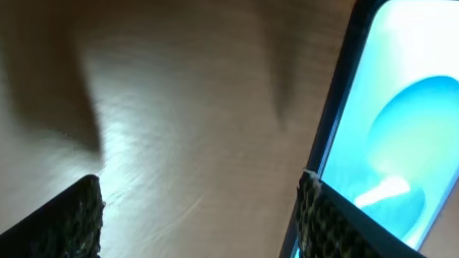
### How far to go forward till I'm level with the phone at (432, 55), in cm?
approx. 3.1 cm

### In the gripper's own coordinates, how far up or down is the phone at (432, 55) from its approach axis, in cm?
3.2 cm up

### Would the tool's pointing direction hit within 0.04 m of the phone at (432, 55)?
no

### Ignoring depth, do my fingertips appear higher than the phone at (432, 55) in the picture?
no

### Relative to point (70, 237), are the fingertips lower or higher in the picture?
higher

